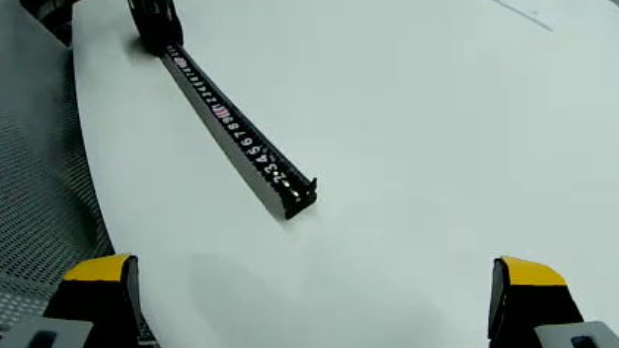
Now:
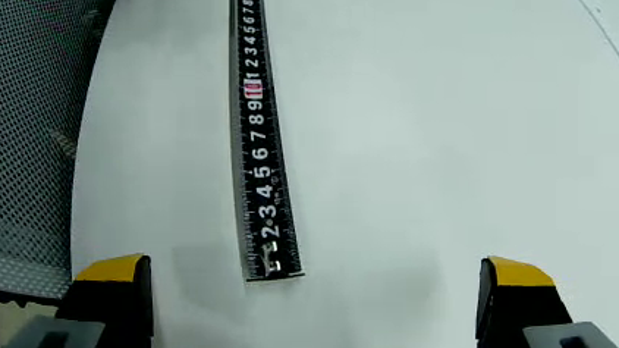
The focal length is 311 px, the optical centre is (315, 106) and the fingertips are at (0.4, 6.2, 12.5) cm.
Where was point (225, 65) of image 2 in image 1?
[190, 109]
